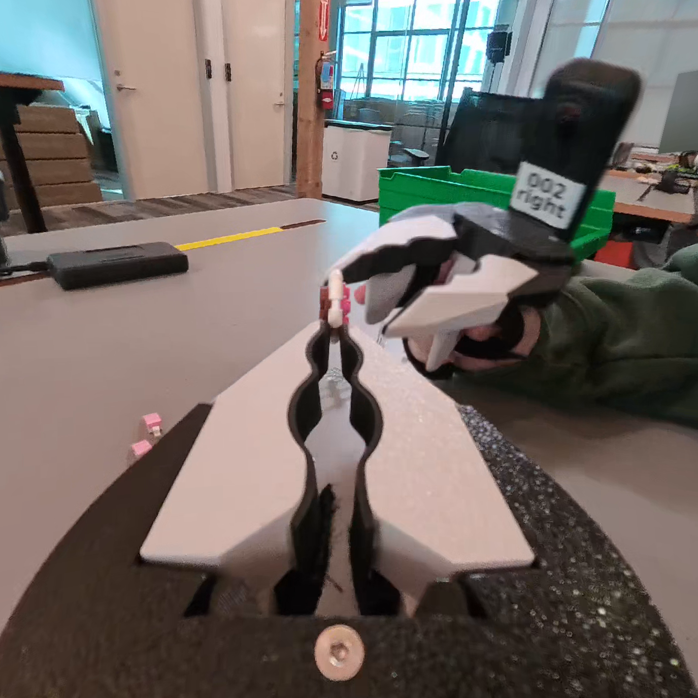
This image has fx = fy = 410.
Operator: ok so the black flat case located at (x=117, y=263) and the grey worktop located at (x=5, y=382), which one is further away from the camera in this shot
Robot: I'd go with the black flat case.
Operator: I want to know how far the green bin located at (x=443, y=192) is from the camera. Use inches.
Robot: Depth: 22.5 in.
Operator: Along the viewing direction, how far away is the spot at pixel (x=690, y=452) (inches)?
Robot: 10.7 in from the camera.
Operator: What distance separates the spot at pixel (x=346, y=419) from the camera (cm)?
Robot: That's 26.4 cm.
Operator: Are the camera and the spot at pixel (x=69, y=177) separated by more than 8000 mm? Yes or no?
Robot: no
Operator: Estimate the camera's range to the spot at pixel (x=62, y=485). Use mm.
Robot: About 195 mm from the camera.
